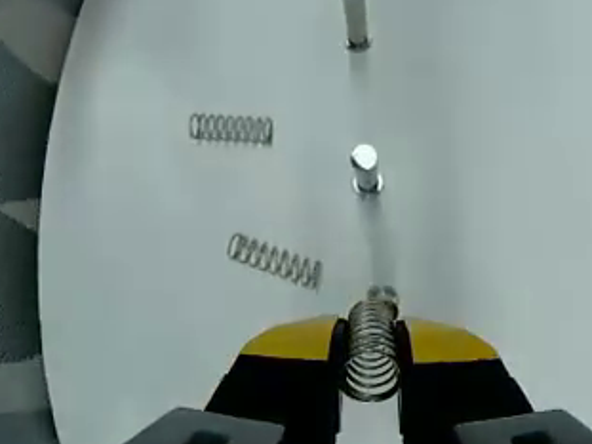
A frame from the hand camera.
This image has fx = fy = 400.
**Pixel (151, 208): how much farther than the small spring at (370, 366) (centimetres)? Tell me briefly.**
About 14.3 cm further away.

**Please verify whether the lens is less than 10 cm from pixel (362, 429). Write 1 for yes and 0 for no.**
0

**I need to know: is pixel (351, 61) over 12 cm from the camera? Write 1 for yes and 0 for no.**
1

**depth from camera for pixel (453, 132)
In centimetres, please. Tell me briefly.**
It's roughly 21.7 cm from the lens.

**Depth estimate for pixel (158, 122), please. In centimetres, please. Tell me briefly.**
Pixel (158, 122) sits about 25.7 cm away.

